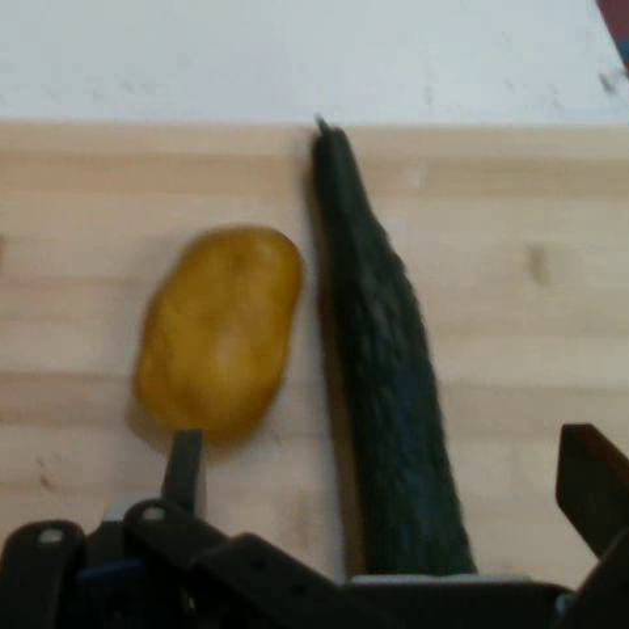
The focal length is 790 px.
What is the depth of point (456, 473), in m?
0.318
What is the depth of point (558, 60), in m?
0.431
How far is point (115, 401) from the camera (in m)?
0.335
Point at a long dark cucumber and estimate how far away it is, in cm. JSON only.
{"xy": [387, 395], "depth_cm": 29.5}
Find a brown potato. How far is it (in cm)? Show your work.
Location: (218, 332)
Edges: (144, 317), (290, 347)
Size in pixels = sqrt((290 - 144)^2 + (347 - 317)^2) = 149 px
Physical size: about 5.8 cm
Depth = focal length * physical size / size in pixels = 790 * 5.8 / 149 = 30.8 cm
